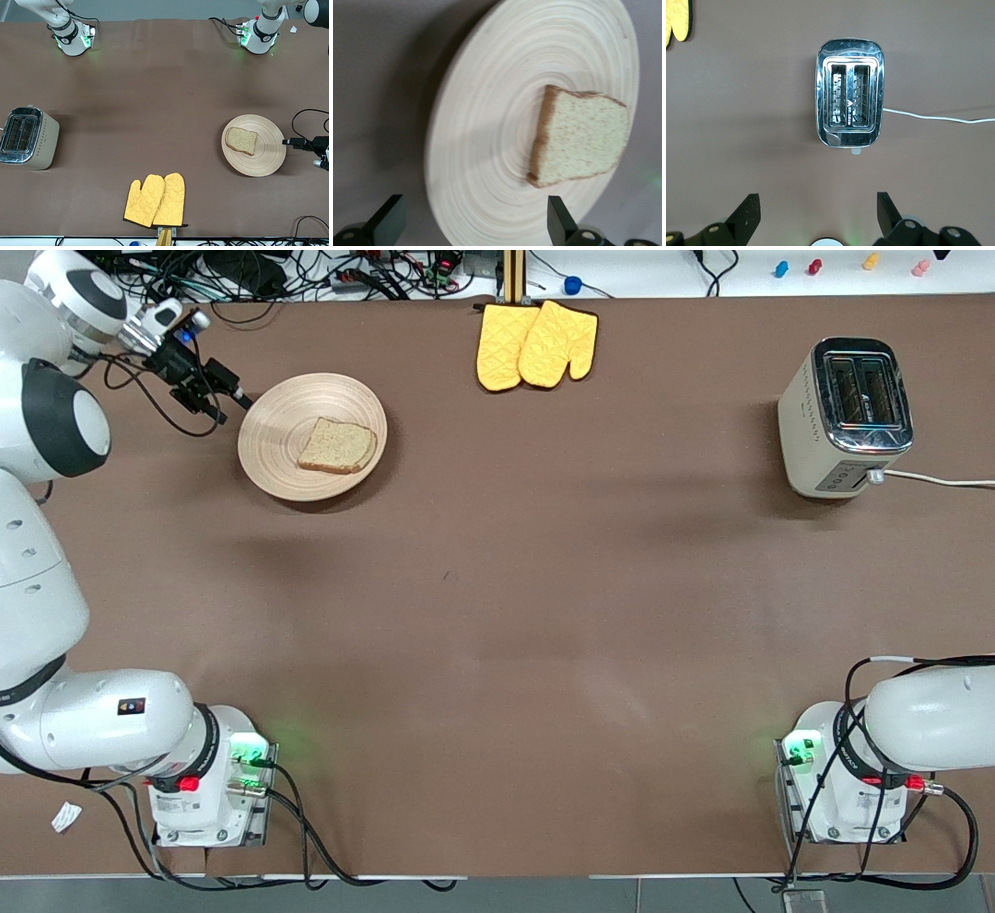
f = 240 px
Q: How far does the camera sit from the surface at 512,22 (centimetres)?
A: 19.3 cm
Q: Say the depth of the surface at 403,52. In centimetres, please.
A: 18.1 cm
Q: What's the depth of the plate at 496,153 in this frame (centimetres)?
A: 24.9 cm
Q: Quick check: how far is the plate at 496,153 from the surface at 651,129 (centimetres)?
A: 43.4 cm
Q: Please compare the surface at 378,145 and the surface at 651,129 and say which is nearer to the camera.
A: the surface at 378,145
